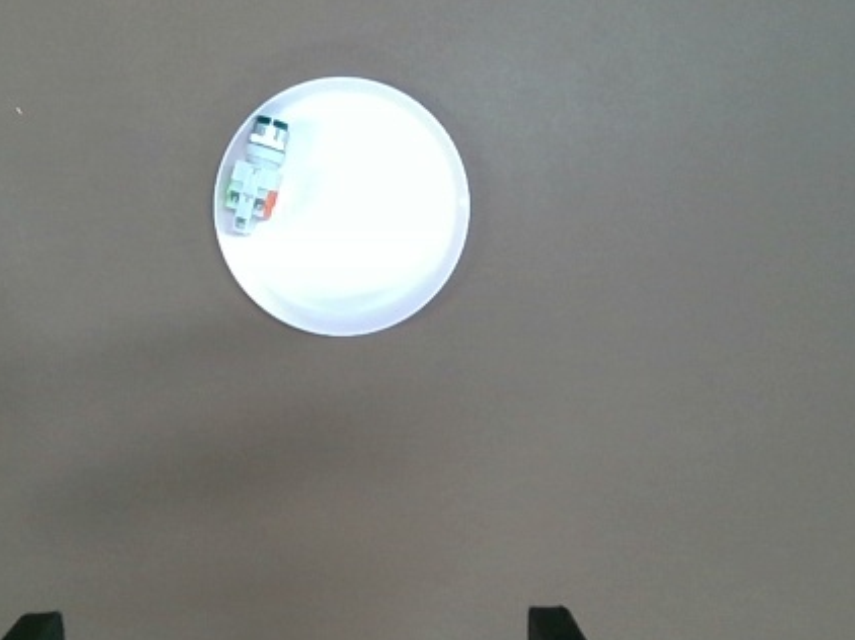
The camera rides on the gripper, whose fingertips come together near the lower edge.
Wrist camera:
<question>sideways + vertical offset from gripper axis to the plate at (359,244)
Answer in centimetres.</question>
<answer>Right 2.2 cm, up 8.1 cm.</answer>
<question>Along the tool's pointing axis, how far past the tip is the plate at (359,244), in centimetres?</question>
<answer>43.2 cm.</answer>
